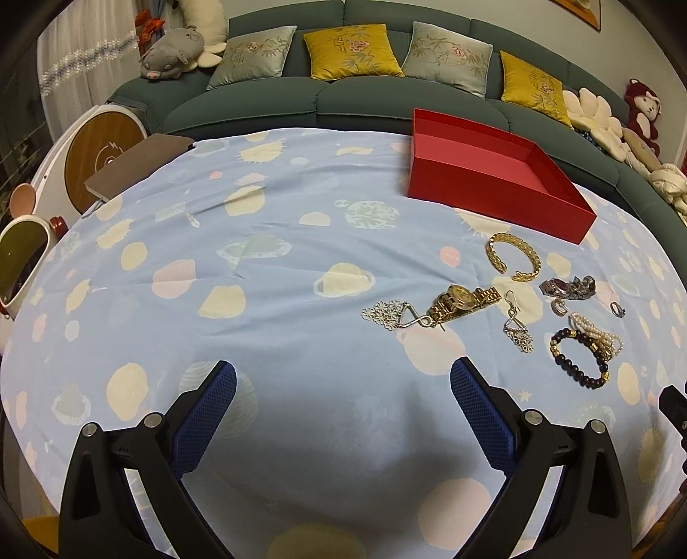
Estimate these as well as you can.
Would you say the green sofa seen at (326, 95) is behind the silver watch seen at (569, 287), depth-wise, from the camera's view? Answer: Yes.
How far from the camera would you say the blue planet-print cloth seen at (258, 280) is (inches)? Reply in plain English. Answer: Judging by eye, the blue planet-print cloth seen at (258, 280) is 7.5 in from the camera.
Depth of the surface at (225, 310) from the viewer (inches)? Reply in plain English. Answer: The distance between the lens and the surface at (225, 310) is 6.3 in.
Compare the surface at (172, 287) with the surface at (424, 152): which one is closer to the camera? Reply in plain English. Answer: For the surface at (172, 287) versus the surface at (424, 152), closer to the camera is the surface at (172, 287).
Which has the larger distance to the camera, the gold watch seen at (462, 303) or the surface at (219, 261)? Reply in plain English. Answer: Between the surface at (219, 261) and the gold watch seen at (462, 303), the one that lies farther from the camera is the surface at (219, 261).
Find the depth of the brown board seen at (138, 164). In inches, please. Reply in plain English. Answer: The range from the camera to the brown board seen at (138, 164) is 13.2 in.
